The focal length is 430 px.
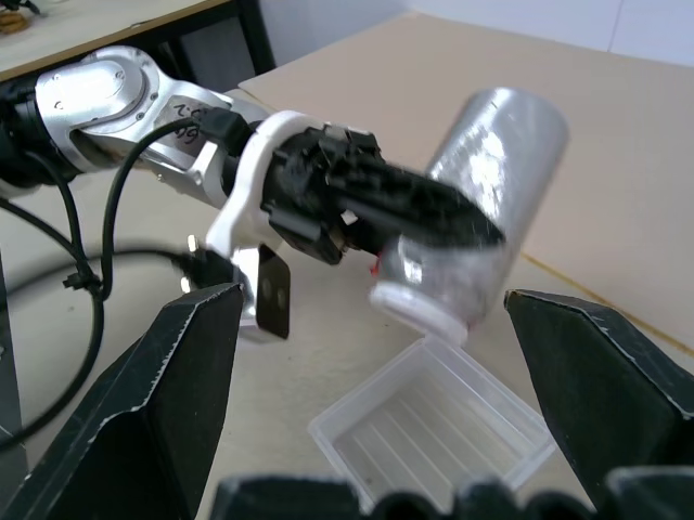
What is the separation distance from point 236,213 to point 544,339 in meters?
0.14

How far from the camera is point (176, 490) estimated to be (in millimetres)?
65

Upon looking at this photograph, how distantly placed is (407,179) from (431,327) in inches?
2.43

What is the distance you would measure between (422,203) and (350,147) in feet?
0.13

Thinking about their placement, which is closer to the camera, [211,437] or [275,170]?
[211,437]

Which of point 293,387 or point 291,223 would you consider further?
point 293,387

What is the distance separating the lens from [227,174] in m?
0.23

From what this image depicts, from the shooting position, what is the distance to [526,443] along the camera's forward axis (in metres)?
0.26

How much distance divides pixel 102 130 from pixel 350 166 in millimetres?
158

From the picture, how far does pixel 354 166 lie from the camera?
17.6 cm

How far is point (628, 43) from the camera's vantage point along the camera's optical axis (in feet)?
1.95

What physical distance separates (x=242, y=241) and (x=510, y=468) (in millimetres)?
200

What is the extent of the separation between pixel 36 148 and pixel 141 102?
76 mm

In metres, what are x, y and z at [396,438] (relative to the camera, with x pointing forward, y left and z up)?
(0.273, -0.035, -0.113)

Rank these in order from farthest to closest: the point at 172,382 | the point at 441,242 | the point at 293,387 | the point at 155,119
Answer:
the point at 293,387, the point at 155,119, the point at 441,242, the point at 172,382

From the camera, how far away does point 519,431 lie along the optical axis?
0.26 metres

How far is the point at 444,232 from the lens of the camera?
0.549 feet

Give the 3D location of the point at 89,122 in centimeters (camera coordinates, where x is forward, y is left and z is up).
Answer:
(24.2, 14.4, 7.9)

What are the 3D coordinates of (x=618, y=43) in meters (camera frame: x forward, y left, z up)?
(0.605, -0.396, 0.311)

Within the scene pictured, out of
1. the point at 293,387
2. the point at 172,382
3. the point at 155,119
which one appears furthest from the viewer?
the point at 293,387

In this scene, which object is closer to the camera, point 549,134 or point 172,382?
point 172,382

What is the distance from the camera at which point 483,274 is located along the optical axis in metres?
0.17

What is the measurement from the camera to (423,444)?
0.878 feet
